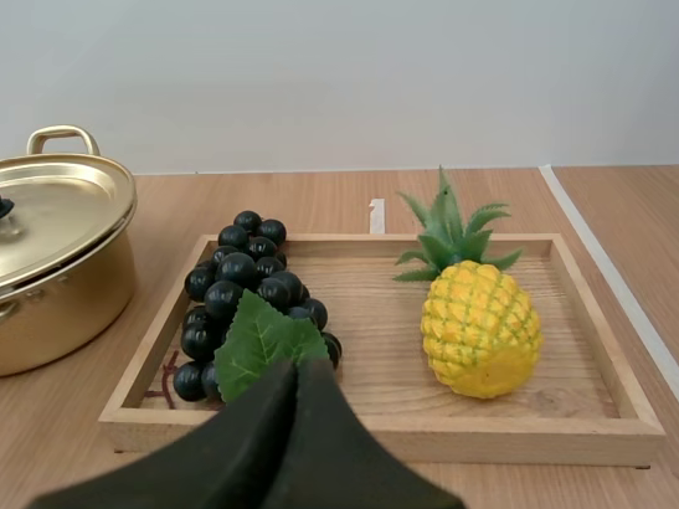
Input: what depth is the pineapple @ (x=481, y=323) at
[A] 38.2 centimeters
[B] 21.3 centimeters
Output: B
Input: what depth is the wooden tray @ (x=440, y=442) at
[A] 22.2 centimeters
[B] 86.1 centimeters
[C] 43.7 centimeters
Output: A
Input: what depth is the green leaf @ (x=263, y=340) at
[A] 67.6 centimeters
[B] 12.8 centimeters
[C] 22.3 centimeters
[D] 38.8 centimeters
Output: C
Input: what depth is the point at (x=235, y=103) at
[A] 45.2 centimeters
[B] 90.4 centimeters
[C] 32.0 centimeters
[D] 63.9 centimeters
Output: A
